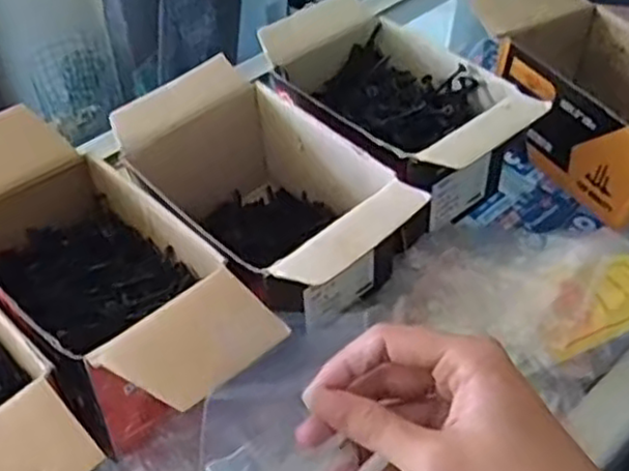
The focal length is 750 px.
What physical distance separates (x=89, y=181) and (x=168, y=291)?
3.43 inches

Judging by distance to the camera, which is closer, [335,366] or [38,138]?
[335,366]

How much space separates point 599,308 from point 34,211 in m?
0.306

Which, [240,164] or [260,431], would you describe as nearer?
[260,431]

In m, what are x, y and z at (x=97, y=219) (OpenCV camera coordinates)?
(-0.122, -0.009, 0.424)

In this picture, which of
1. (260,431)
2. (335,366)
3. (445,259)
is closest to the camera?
(335,366)

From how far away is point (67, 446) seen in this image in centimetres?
28.2

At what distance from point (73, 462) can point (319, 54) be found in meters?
0.297

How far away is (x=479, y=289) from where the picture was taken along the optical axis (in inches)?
15.51

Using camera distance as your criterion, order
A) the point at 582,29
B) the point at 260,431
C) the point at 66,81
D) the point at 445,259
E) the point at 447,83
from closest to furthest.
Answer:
the point at 260,431 → the point at 445,259 → the point at 447,83 → the point at 582,29 → the point at 66,81

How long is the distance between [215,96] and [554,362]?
0.237 m

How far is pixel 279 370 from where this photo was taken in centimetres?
37.6

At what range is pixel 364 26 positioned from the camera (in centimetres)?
49.1

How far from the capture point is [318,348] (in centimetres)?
38.0

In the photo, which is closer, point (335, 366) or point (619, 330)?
point (335, 366)

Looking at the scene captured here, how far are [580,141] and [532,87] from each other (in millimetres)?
50

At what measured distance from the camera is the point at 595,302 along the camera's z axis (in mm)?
380

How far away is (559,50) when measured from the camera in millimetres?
547

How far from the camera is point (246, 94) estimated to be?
44.6cm

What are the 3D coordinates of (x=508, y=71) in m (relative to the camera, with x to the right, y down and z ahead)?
(0.128, -0.108, 0.495)

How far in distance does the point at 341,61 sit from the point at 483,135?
131mm

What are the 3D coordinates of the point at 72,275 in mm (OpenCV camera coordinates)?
(-128, 21, 394)

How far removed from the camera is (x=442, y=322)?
389 millimetres
